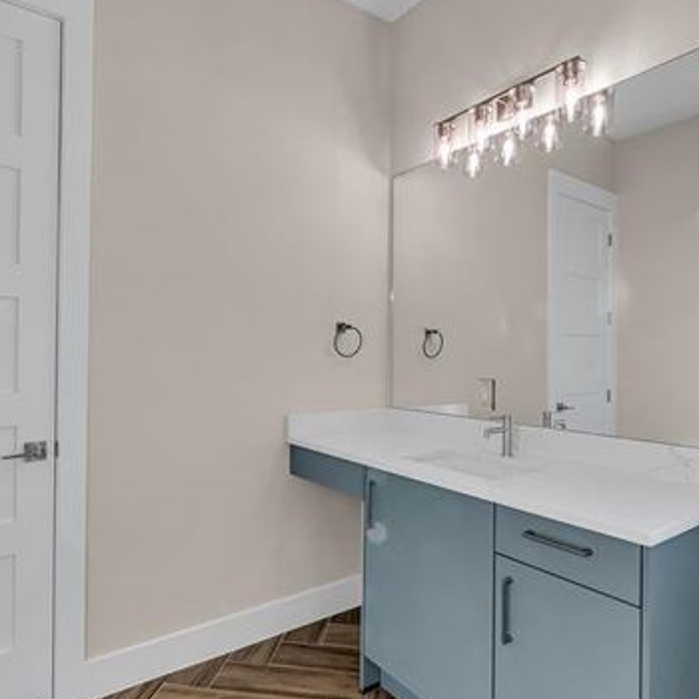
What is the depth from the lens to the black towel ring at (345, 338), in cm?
271.9
